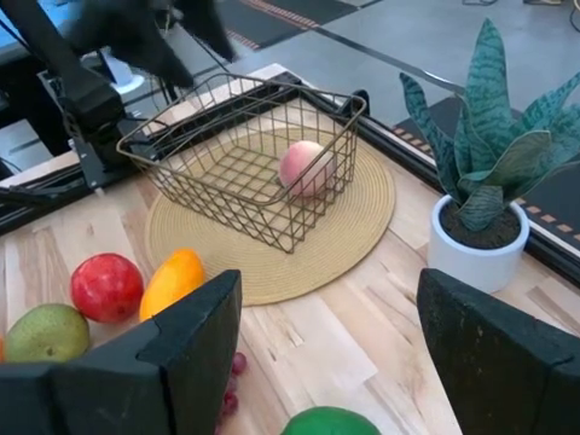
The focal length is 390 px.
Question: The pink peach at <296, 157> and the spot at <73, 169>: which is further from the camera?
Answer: That's the spot at <73, 169>.

